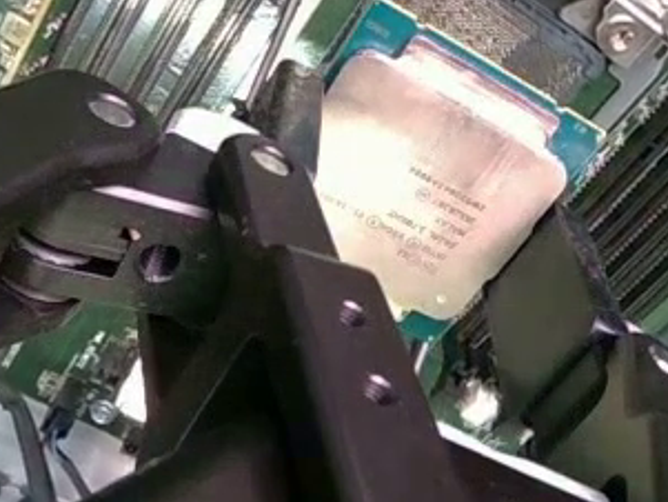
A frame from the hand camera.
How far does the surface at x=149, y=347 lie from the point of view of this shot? About 10.9 cm from the camera.
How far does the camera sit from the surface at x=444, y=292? 15.8 cm, roughly.
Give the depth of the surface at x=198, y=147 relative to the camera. Estimated at 11.8 cm.
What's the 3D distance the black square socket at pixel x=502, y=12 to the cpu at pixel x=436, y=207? The distance is about 6.1 cm.
